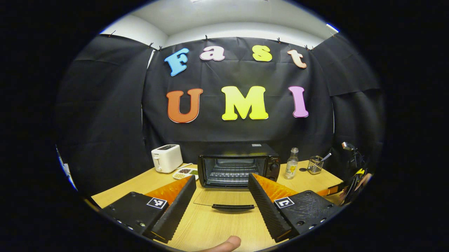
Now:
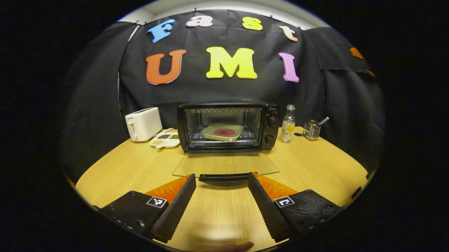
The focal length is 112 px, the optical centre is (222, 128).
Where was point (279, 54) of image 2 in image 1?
[289, 88]
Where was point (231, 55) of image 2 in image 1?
[244, 95]
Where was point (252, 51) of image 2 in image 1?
[263, 89]
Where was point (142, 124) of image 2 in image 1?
[167, 160]
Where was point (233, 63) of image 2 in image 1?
[246, 104]
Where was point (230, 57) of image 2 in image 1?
[243, 97]
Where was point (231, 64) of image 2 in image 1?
[244, 105]
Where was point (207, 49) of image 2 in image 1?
[222, 89]
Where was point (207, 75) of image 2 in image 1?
[223, 117]
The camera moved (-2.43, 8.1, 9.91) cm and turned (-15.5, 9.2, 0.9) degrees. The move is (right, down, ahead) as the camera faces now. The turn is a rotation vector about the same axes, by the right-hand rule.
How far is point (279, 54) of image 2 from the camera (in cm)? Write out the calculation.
Match in image 1: (289, 88)
Lens distortion: too large to triangulate
Depth ~ 56.5 cm
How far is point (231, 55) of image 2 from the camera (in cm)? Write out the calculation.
Match in image 1: (244, 95)
Lens distortion: too large to triangulate
Depth ~ 60.4 cm
